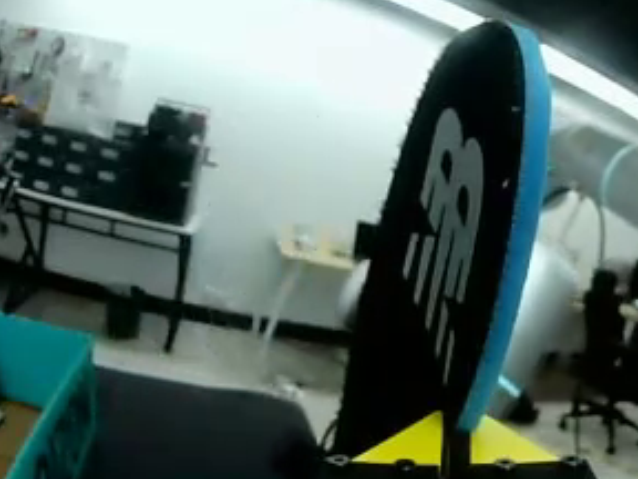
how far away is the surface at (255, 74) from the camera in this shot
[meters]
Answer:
The surface at (255, 74) appears at a camera distance of 2.93m.
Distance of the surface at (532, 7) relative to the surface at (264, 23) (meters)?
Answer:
From the surface at (264, 23) to the surface at (532, 7) it is 1.93m.
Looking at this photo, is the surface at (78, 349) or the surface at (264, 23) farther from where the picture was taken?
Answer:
Seen from the camera, of the surface at (78, 349) and the surface at (264, 23) the further one is the surface at (264, 23).
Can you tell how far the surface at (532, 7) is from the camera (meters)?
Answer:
From where the picture was taken, the surface at (532, 7) is about 2.87m away.
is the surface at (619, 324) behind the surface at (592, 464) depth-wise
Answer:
Yes.
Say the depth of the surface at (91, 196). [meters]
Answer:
Measured from the camera, the surface at (91, 196) is 2.54m away.
